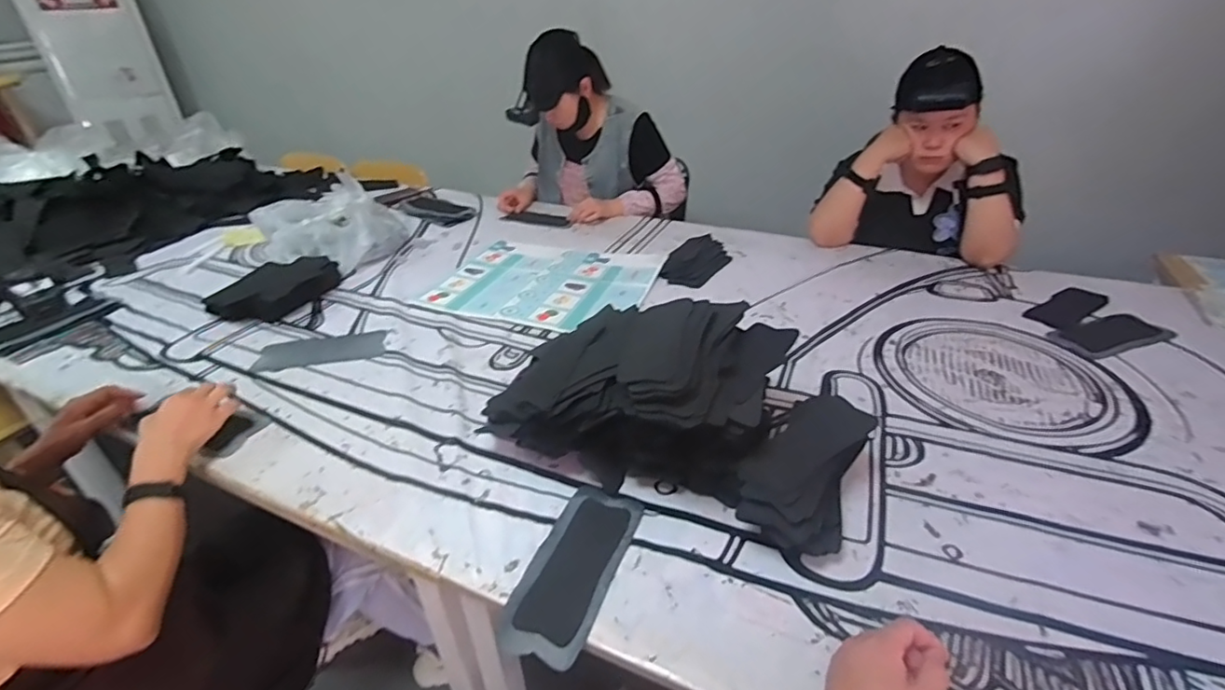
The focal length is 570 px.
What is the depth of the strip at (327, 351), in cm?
107.3
